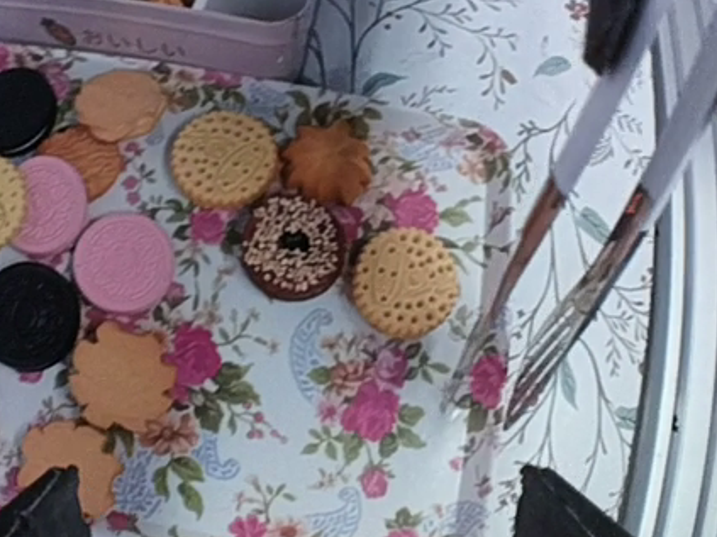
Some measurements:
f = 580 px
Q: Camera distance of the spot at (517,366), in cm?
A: 26 centimetres
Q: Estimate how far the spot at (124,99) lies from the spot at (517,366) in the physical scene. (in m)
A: 0.22 metres
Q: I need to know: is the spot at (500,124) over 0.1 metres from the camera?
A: yes
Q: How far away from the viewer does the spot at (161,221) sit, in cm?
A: 24 centimetres
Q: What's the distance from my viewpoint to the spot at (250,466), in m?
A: 0.23 metres
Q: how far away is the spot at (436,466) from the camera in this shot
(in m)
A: 0.24 metres
